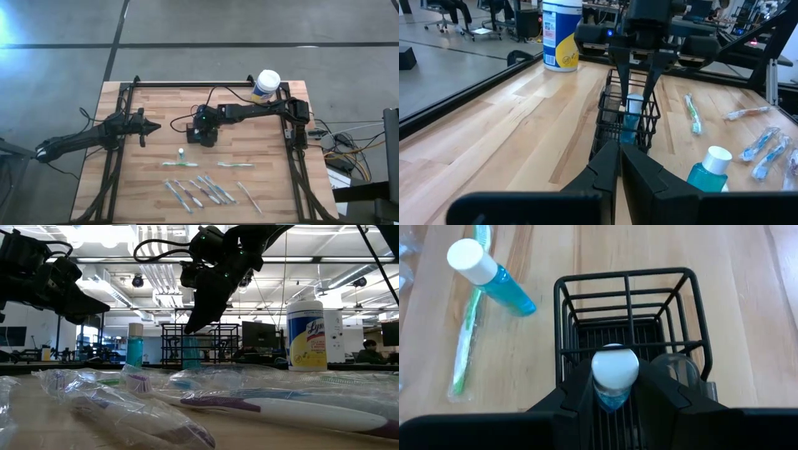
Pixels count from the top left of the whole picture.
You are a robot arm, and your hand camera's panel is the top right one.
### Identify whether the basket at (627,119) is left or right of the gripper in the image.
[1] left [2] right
2

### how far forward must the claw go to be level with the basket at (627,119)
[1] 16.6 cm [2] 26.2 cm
1

